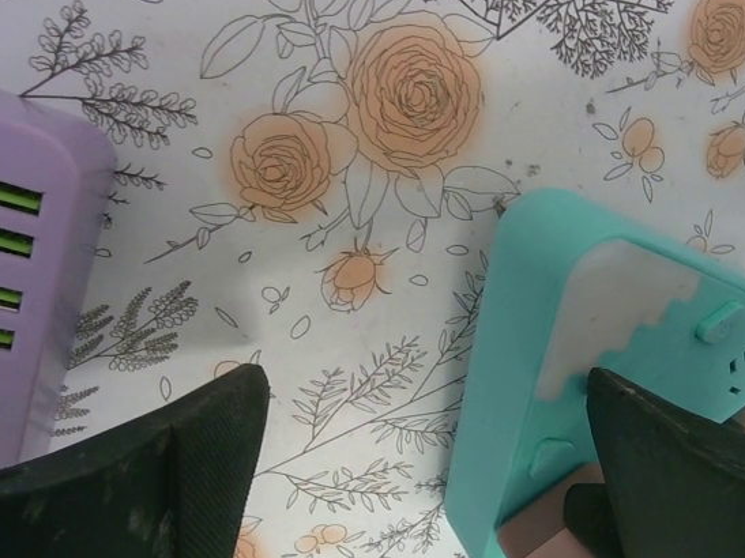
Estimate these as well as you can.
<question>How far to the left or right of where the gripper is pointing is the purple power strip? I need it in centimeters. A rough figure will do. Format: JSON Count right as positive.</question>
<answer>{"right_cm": -8}</answer>
